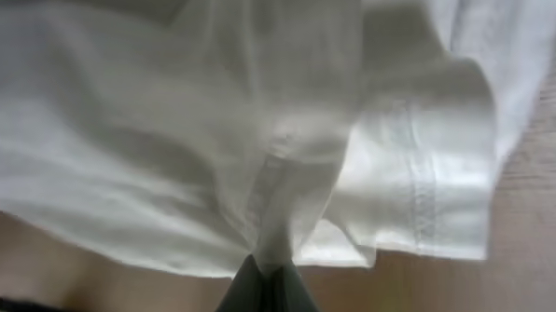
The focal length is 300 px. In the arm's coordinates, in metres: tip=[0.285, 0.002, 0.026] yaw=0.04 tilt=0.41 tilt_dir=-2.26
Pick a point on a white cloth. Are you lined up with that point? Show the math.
White cloth: pixel (353, 143)
Spot straight below the gripper: (294, 185)
Error right in the picture ~ 0.019 m
Error up in the picture ~ 0.021 m
Picture right, in the arm's axes = (cos(yaw), sin(yaw)) = (cos(0.04), sin(0.04)) = (0.999, 0.040)
Picture up, in the arm's axes = (-sin(yaw), cos(yaw)) = (-0.040, 0.999)
Move = error right * picture right + error up * picture up = 0.019 * (0.999, 0.040) + 0.021 * (-0.040, 0.999) = (0.018, 0.022) m
New position = tip + move = (0.285, 0.002) + (0.018, 0.022) = (0.303, 0.024) m
Distance to move = sqrt(0.018**2 + 0.022**2) = 0.028 m
Lined up (within 0.02 m)? 0.028 >= 0.02, so no
